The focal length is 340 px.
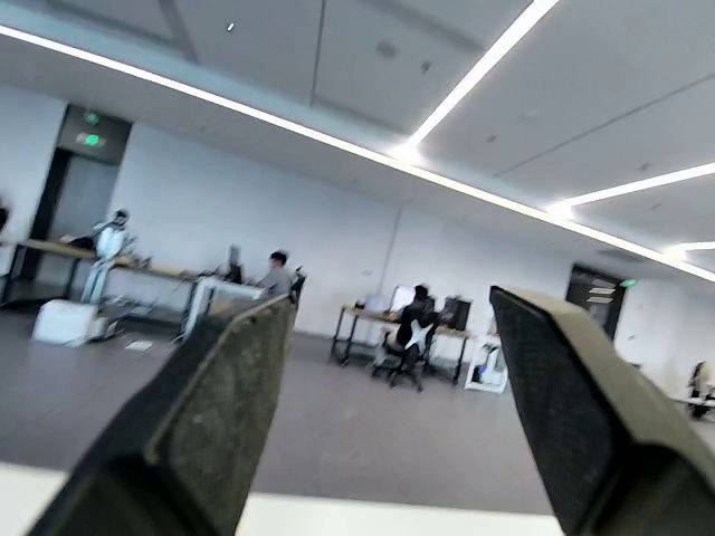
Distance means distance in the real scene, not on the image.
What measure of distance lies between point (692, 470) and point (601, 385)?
0.017 metres

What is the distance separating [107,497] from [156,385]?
17 millimetres

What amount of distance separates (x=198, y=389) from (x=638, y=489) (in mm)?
76

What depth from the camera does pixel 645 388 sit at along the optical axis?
6.2cm

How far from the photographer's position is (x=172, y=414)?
53 mm

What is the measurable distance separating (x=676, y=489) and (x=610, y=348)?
0.025 metres

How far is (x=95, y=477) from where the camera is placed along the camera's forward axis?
0.045m

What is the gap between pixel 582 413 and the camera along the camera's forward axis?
0.065 m

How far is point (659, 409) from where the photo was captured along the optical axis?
2.29 inches

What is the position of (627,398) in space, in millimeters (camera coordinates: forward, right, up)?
(60, 44, -20)

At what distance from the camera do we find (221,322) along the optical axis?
69 mm

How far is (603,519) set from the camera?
0.060 meters

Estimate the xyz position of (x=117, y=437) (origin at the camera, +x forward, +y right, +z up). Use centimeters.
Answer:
(5.0, -3.8, -2.2)

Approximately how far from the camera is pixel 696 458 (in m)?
0.051

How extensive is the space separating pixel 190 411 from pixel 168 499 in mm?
13

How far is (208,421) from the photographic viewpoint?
5.9cm

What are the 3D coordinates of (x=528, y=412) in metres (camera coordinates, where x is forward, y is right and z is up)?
(0.078, 0.035, -0.029)
